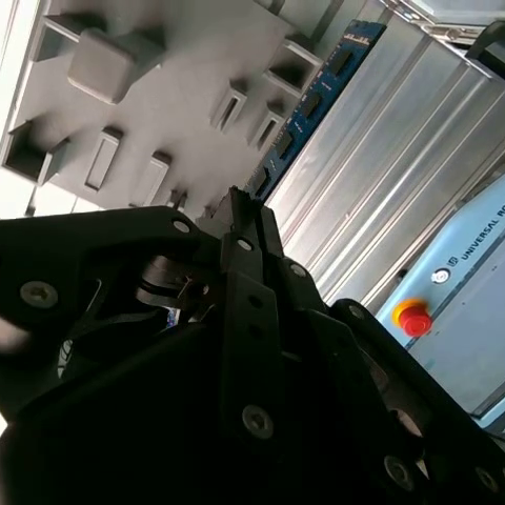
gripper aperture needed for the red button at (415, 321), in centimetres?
roughly 2.7 cm

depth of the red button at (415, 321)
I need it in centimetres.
That's 39.8 cm.

